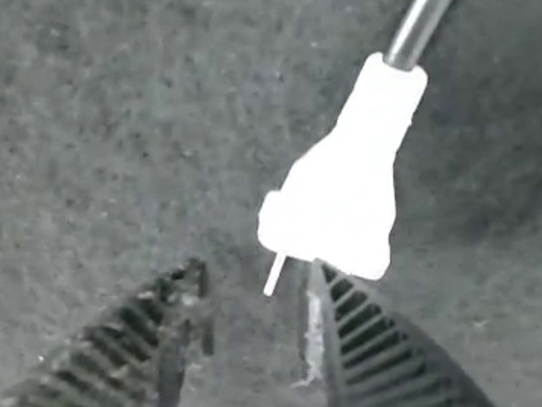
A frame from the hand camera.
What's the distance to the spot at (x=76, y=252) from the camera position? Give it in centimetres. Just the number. 14.1
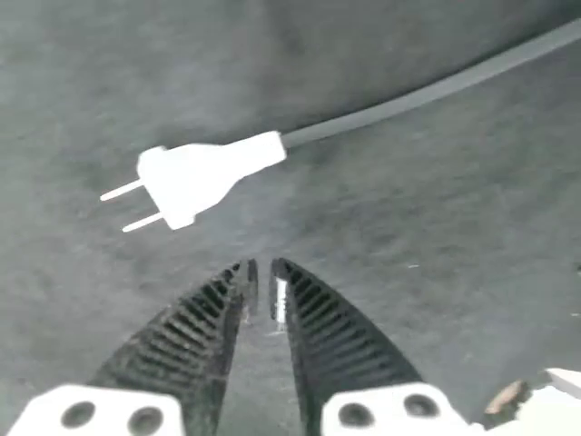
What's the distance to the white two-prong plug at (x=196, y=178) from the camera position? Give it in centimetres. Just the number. 13.2
